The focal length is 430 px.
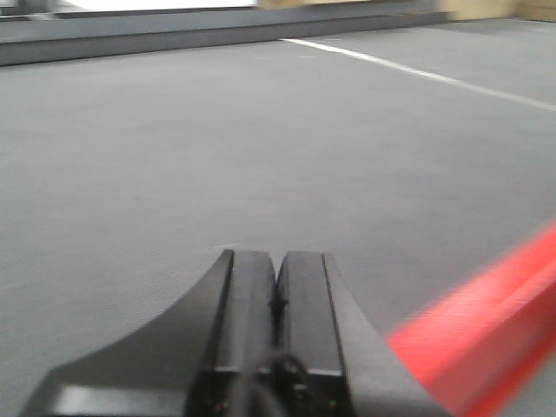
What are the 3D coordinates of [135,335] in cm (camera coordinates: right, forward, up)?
(-2.5, 8.1, -2.8)

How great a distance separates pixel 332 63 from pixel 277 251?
65.3 cm

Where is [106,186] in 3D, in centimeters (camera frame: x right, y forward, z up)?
(-16.4, 43.8, 0.4)

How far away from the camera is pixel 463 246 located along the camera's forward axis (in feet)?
1.15

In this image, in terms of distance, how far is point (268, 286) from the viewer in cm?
11.0

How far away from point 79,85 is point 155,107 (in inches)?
7.90

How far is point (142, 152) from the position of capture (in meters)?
0.51

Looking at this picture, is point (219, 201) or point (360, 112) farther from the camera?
point (360, 112)

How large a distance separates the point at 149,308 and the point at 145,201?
0.486ft

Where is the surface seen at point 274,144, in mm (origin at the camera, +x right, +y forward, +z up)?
(9, 540, 57)

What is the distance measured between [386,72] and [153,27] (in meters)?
0.61

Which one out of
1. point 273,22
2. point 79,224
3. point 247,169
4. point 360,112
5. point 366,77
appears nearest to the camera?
point 79,224

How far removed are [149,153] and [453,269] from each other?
0.35 m

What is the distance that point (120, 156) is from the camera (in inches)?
19.75

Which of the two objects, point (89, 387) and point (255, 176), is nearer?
point (89, 387)

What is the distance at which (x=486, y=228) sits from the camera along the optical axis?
37.5cm

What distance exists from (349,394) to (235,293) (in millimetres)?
42

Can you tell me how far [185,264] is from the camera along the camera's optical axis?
327mm

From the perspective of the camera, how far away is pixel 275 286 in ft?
0.36

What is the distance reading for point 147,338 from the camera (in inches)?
3.07

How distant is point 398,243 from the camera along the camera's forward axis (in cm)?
35.4

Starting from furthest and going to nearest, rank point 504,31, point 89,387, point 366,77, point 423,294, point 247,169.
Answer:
point 504,31
point 366,77
point 247,169
point 423,294
point 89,387

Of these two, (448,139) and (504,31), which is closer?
(448,139)
